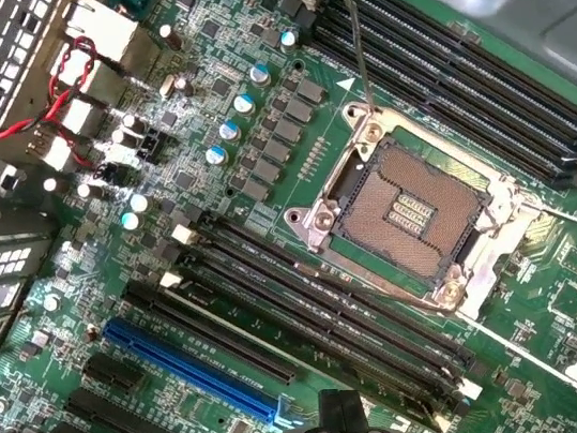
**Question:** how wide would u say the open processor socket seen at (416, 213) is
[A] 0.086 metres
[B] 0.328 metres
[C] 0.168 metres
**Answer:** [A] 0.086 metres

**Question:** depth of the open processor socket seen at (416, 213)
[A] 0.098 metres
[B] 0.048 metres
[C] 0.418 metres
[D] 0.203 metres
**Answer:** [D] 0.203 metres

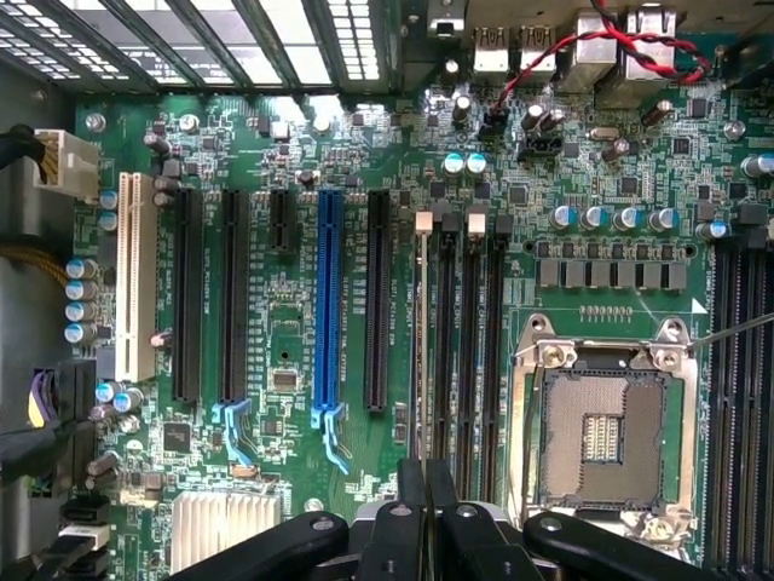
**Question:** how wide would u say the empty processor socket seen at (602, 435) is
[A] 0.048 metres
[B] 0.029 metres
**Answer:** [A] 0.048 metres

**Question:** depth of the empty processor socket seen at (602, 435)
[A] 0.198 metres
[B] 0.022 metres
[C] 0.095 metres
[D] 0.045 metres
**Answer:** [A] 0.198 metres

